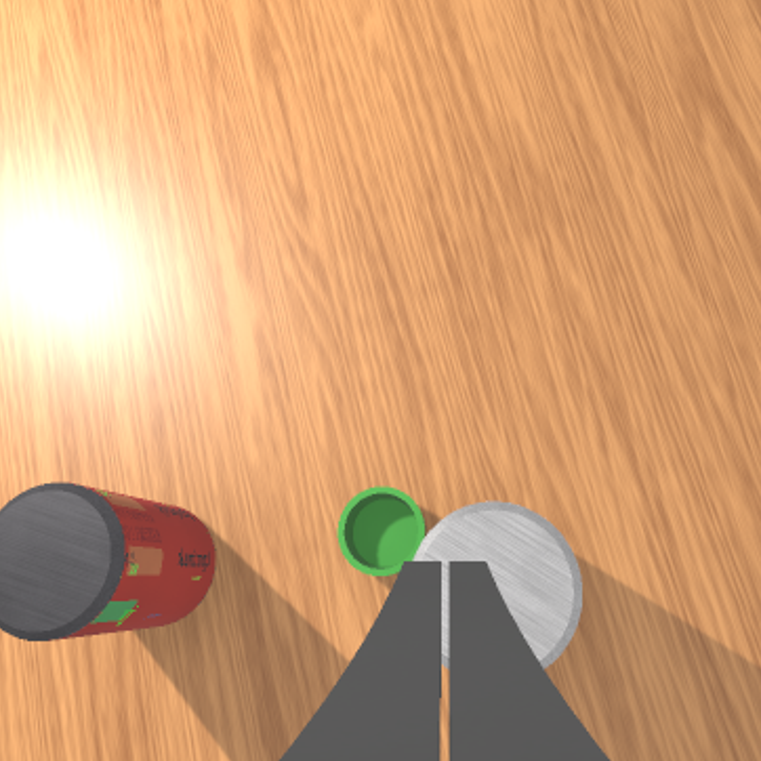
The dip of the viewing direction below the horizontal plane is 74 deg.
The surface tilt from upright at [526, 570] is 90 deg.
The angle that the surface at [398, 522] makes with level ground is 0 deg.
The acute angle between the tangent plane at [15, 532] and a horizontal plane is 0 deg.
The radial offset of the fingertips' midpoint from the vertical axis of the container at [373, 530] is 3 inches.
